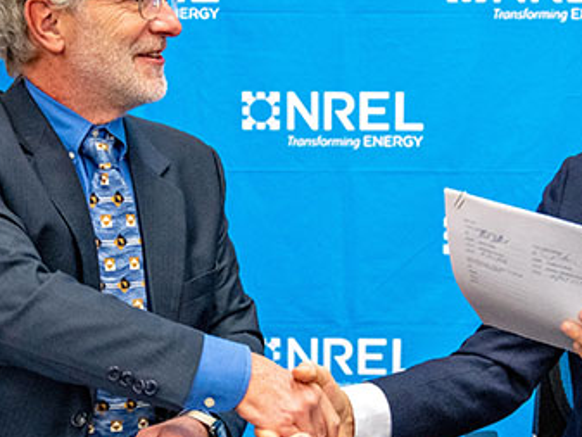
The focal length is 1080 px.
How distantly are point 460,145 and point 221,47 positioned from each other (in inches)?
34.5

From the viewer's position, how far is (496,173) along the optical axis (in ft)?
12.0

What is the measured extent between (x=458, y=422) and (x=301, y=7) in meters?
1.89

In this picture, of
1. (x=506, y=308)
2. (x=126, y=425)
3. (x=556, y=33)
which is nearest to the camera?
(x=506, y=308)

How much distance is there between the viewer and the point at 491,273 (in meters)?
1.80

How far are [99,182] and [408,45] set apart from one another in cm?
163

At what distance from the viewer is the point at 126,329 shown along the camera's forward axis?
183 cm

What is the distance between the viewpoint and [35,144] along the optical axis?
2.21 metres

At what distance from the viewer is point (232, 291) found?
2.48 m

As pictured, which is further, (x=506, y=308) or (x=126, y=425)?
(x=126, y=425)

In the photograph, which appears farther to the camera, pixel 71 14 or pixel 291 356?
pixel 291 356

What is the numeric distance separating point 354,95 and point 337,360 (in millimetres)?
928

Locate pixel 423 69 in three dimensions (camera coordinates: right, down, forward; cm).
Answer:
(45, -50, 362)

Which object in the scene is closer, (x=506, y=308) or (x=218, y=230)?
(x=506, y=308)

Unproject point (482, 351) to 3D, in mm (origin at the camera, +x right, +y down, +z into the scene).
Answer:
(405, 281, 2250)

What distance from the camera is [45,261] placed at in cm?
214

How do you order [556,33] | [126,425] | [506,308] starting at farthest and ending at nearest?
[556,33], [126,425], [506,308]

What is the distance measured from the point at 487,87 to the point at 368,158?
47 cm

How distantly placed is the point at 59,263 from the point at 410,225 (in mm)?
1786

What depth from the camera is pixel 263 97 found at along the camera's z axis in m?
3.69

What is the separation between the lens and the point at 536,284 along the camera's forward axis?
1743 mm

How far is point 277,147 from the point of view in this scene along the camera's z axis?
12.2 ft

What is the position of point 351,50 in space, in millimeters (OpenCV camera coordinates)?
(206, -569, 3648)
